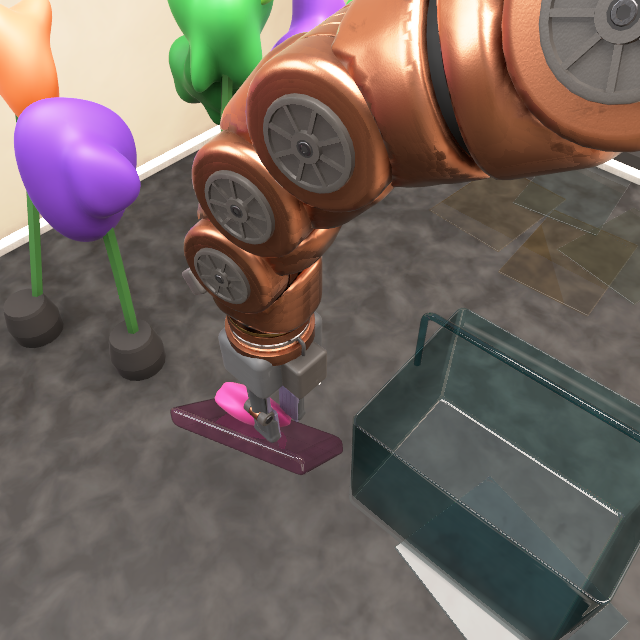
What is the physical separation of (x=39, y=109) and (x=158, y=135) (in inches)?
67.30

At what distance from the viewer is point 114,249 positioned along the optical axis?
2.377 ft

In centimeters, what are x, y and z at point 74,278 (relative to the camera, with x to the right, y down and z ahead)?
(-39.5, -6.7, 97.3)

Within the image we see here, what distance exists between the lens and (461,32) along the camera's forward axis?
0.200 metres

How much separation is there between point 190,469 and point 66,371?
24.8 cm

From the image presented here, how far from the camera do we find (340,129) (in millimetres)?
244

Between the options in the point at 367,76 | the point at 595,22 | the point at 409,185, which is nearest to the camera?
the point at 595,22

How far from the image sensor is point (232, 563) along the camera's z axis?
2.211 feet

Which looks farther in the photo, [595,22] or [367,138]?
[367,138]

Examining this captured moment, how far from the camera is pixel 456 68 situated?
0.204 metres

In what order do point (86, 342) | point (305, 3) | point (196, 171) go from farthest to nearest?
point (86, 342)
point (305, 3)
point (196, 171)

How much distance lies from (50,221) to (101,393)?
262 millimetres

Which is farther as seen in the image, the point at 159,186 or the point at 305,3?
the point at 159,186

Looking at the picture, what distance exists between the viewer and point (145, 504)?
0.721 meters

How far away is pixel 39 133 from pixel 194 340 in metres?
0.371

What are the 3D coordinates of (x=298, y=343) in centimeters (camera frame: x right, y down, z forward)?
(-1.6, 1.8, 45.1)

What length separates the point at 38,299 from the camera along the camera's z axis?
33.89 inches

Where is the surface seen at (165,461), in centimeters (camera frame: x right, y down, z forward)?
(-19.4, 17.7, 75.7)

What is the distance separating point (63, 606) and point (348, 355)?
459 mm

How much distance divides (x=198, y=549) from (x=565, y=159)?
0.613 metres

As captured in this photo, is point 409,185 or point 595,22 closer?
point 595,22

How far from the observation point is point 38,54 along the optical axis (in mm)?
662

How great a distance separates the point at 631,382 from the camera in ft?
2.702
